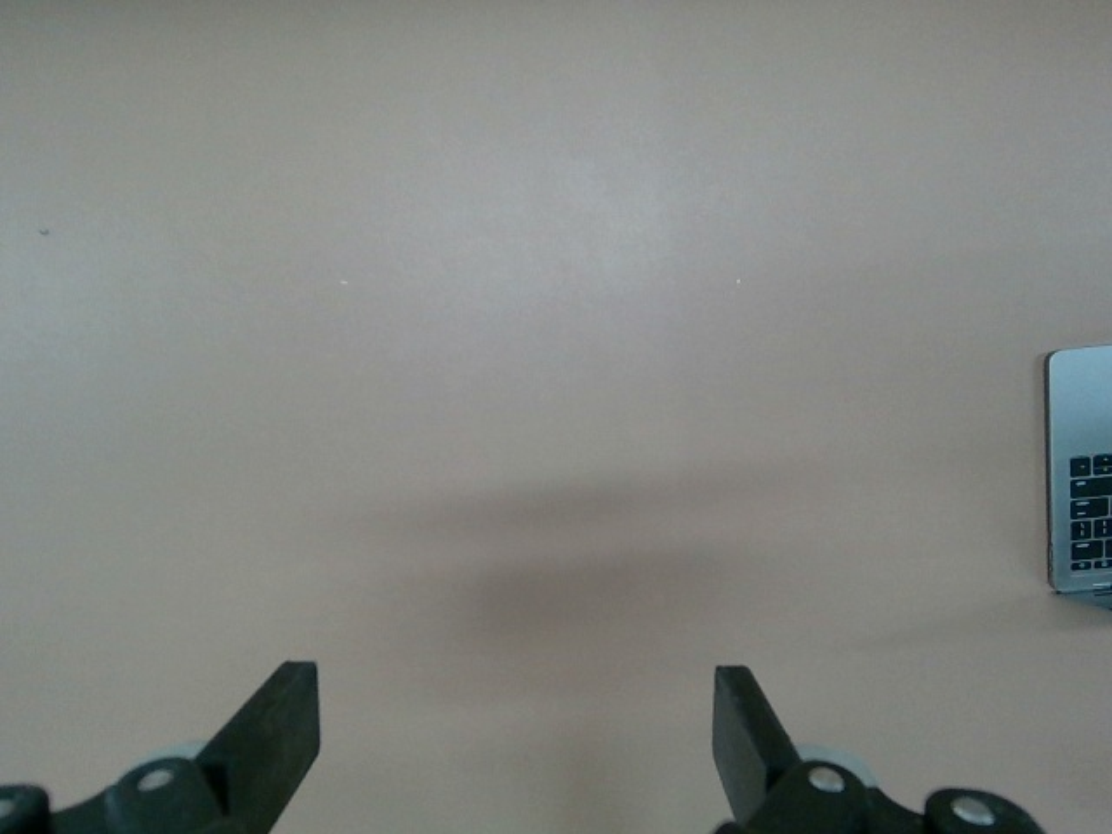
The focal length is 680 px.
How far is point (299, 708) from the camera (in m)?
0.140
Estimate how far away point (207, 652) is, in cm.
61.0
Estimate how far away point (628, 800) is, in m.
0.616
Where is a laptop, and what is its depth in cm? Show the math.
Position in the image: (1079, 372)
Edge pixels: (1078, 348), (1078, 600)
Apparent size = 600 - 348 = 252 px
Physical size ≈ 21.9 cm
Depth = focal length · physical size / apparent size = 680 · 21.9 / 252 = 59.1 cm
